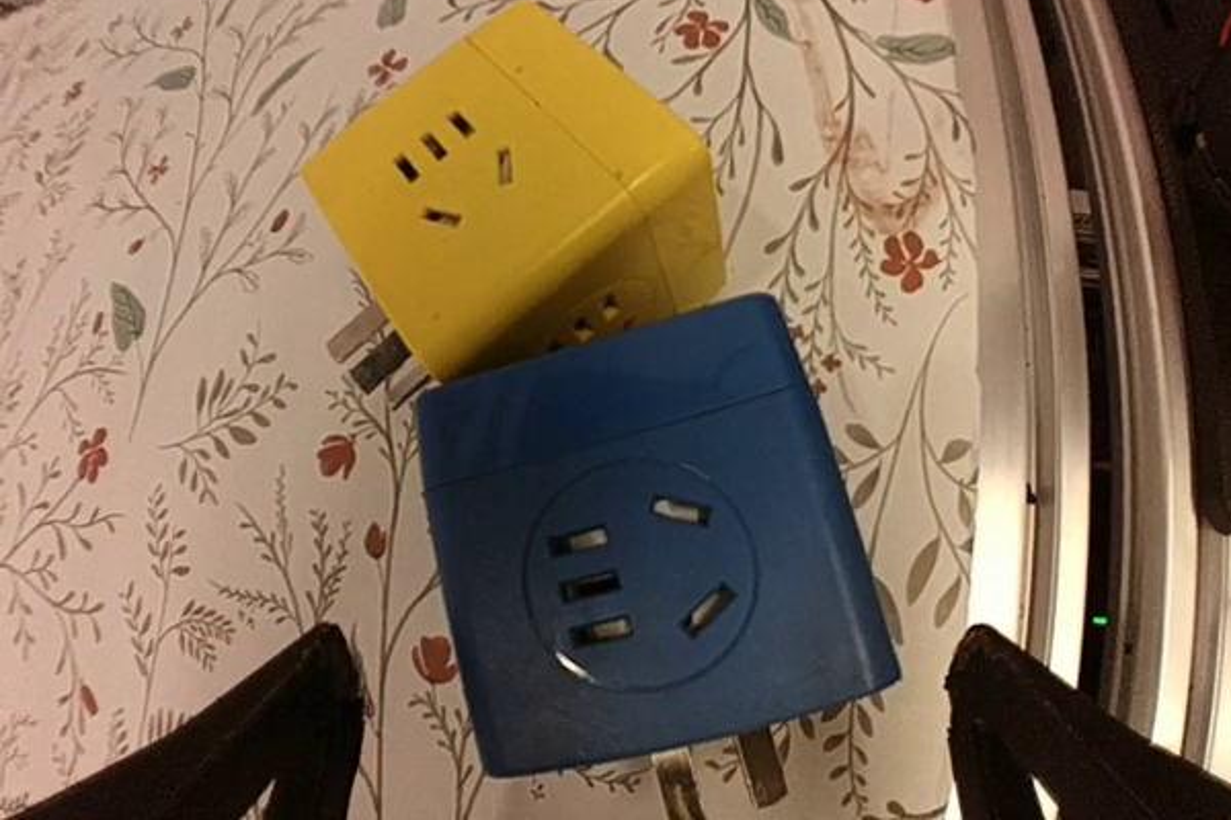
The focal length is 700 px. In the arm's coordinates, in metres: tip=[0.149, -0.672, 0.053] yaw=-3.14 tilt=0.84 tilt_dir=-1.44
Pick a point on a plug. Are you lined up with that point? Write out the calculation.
Plug: pixel (522, 203)
Going straight down, the gripper lands at: (653, 678)
Offset right in the image ~ -0.020 m
Offset up in the image ~ 0.072 m
Image right, in the arm's axes = (cos(yaw), sin(yaw)) = (cos(-3.14), sin(-3.14)) = (-1.000, -0.002)
Image up, in the arm's axes = (-sin(yaw), cos(yaw)) = (0.002, -1.000)
Move = offset right * image right + offset up * image up = -0.020 * (-1.000, -0.002) + 0.072 * (0.002, -1.000) = (0.020, -0.072) m
New position = tip + move = (0.149, -0.672) + (0.020, -0.072) = (0.169, -0.744) m
Length of the move = sqrt(0.020**2 + (-0.072)**2) = 0.075 m
Lined up (within 0.02 m)? 0.075 >= 0.02, so no
